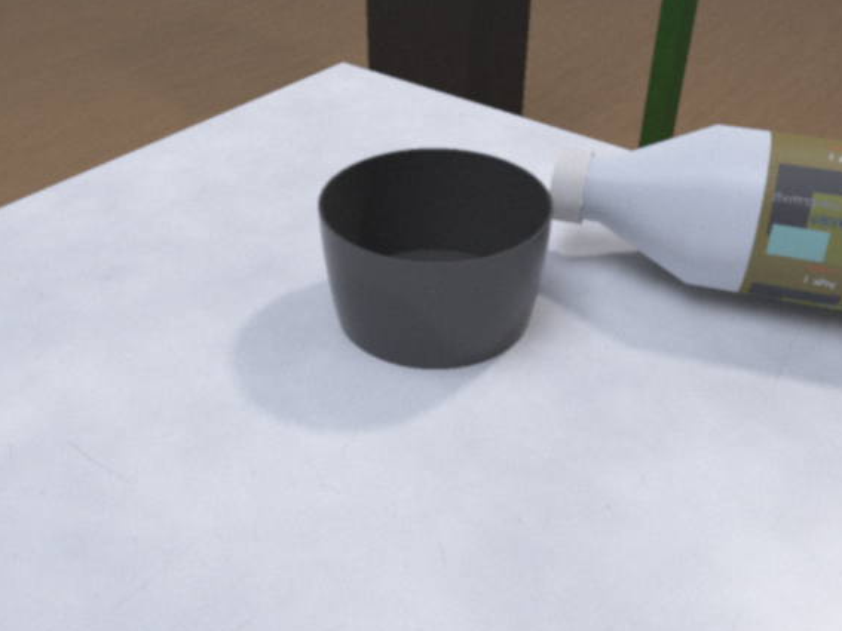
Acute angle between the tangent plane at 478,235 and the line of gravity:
8 deg
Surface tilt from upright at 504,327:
7 deg
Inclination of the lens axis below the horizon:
37 deg
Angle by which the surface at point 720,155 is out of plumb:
66 deg
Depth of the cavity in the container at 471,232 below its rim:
2 in
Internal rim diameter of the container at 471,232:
3 in
